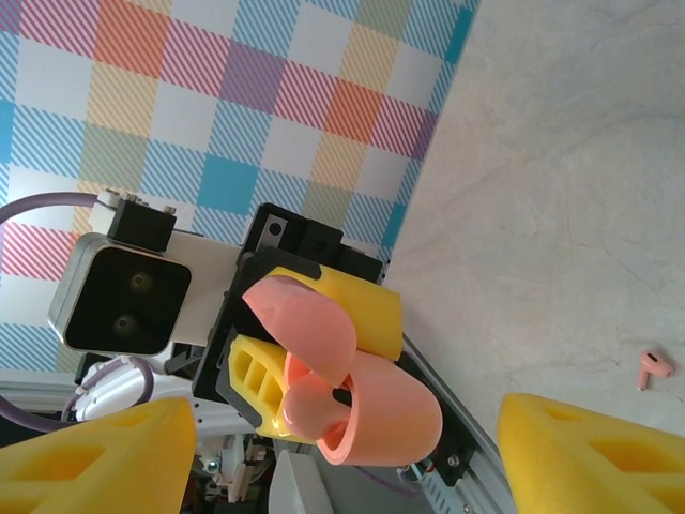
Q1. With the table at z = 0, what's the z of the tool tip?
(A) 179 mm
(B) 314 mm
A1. B

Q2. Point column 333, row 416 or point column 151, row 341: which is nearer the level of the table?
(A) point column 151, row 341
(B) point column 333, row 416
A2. B

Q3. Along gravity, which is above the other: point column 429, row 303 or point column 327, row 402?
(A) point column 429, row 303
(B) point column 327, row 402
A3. B

